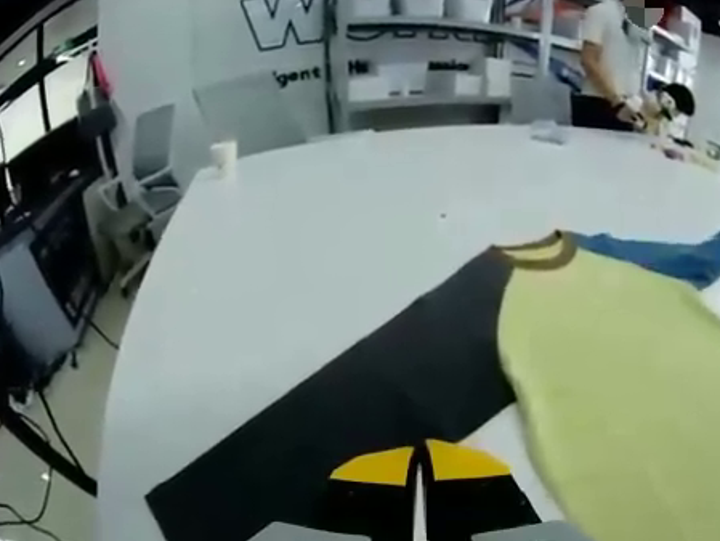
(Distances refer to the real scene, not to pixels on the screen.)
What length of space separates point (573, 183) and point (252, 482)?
0.743 meters

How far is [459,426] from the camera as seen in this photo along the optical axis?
0.231 metres

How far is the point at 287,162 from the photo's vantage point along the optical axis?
816 mm

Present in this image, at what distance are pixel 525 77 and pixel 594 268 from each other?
2.187m

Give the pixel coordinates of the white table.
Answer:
(324, 225)

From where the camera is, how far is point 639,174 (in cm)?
67.7

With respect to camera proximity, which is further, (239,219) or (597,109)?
(597,109)

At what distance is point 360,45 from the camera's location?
2.185 m

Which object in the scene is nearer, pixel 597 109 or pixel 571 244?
pixel 571 244

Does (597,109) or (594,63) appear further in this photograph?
(597,109)

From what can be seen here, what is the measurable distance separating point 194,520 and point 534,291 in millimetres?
396

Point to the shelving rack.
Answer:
[420, 24]

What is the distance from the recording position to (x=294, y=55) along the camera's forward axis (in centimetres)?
211.3

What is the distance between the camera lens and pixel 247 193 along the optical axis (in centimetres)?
67.4

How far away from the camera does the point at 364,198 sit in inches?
23.01

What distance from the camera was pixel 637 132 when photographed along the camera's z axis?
3.984 ft

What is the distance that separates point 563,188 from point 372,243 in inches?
16.56

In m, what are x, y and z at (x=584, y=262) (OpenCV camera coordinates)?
(0.288, -0.014, 0.372)

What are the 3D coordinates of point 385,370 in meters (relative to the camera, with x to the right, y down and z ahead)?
(0.021, 0.085, 0.285)
